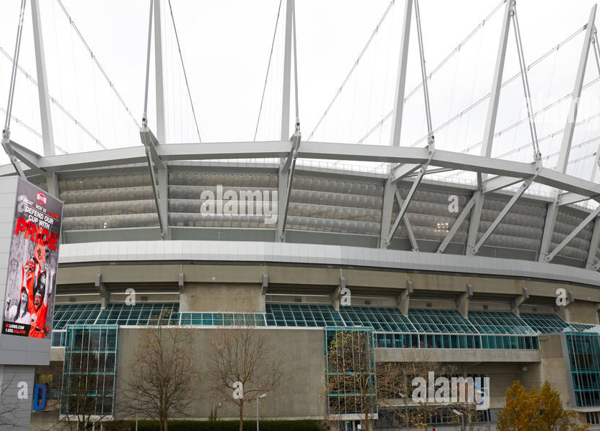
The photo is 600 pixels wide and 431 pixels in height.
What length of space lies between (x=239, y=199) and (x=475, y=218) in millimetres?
23427

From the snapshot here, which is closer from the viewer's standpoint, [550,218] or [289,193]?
[289,193]

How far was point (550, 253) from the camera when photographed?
56959 mm

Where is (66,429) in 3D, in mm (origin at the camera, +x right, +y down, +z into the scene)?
(-17746, 16277, 35298)

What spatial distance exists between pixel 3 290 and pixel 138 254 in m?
18.0

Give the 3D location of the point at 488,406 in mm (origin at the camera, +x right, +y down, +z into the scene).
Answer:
(17213, 17779, 47717)

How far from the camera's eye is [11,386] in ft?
74.5

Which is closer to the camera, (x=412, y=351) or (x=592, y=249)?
(x=412, y=351)

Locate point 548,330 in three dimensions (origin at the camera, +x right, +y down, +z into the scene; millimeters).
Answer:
(24748, 11654, 53075)

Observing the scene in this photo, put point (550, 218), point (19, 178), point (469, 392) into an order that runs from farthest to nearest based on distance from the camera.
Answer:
point (550, 218) → point (469, 392) → point (19, 178)

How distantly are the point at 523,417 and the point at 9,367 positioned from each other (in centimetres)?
3336

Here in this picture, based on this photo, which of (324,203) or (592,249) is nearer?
(324,203)

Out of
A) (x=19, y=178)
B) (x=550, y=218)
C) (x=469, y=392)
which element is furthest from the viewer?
(x=550, y=218)

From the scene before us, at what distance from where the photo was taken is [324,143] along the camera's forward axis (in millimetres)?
39321

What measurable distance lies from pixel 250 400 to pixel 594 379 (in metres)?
34.2

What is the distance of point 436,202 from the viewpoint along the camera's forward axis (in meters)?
50.9

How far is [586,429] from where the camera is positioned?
1618 inches

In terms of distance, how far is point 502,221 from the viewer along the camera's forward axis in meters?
54.1

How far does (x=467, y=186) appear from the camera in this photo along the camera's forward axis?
50.4 meters

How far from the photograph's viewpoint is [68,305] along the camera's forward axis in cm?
4276

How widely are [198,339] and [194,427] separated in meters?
6.43

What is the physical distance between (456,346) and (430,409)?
8441 mm

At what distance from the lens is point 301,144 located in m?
39.4
